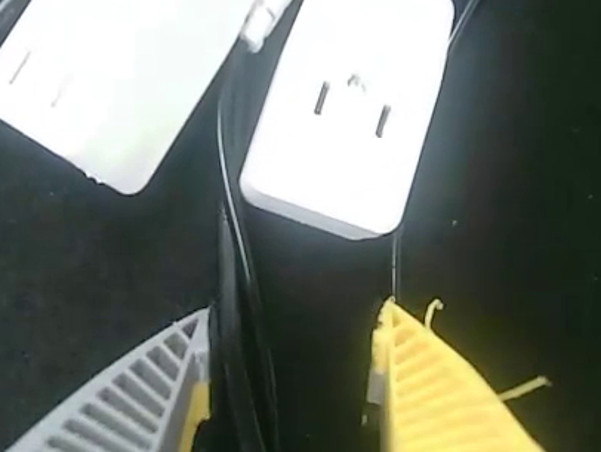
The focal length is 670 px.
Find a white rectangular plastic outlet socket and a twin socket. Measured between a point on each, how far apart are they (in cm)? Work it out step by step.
White rectangular plastic outlet socket: pixel (345, 91), depth ≈ 12.6 cm
Twin socket: pixel (129, 31), depth ≈ 11.7 cm
Difference in the image plane ≈ 3.9 cm
Depth difference = 12.6 - 11.7 = 0.9 cm
Straight-line distance = √(difference in the image plane² + depth difference²) = √(3.9² + 0.9²) = 4.0 cm
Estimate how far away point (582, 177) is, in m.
0.155
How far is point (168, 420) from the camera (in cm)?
10.0
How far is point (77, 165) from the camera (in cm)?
11.7
